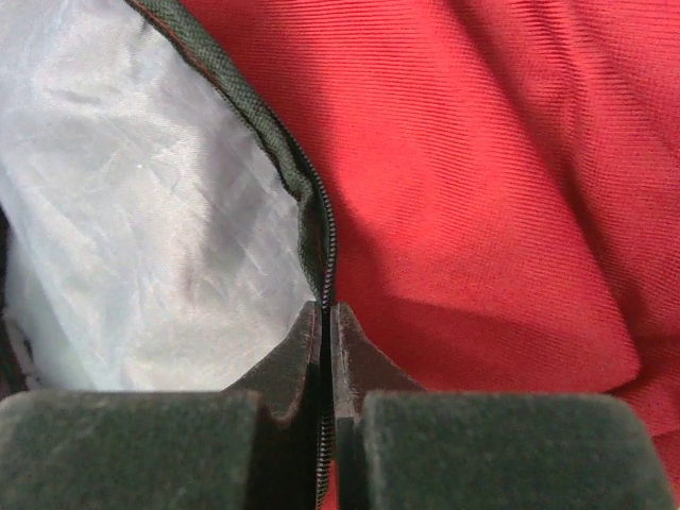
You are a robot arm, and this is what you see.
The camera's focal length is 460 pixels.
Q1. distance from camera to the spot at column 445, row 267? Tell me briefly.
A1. 5.6 inches from the camera.

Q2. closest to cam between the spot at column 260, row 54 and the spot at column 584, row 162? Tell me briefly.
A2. The spot at column 584, row 162 sits closer.

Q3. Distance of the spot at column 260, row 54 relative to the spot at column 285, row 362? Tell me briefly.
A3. Approximately 4.2 inches.

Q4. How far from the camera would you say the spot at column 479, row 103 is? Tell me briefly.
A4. Approximately 5.0 inches.

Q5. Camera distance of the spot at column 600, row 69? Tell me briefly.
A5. The camera is 4.6 inches from the spot at column 600, row 69.

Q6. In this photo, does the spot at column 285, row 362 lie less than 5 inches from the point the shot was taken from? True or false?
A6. True

